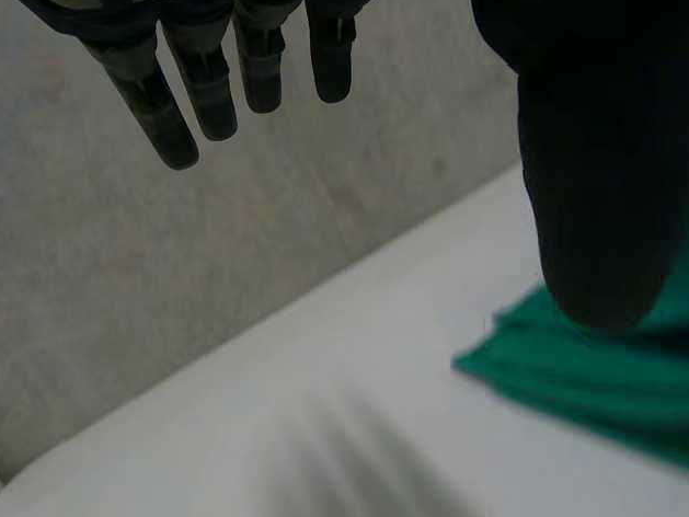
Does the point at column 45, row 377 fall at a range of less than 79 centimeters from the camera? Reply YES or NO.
YES

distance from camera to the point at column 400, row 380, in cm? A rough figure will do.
roughly 33 centimeters

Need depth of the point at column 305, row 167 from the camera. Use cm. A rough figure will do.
roughly 66 centimeters

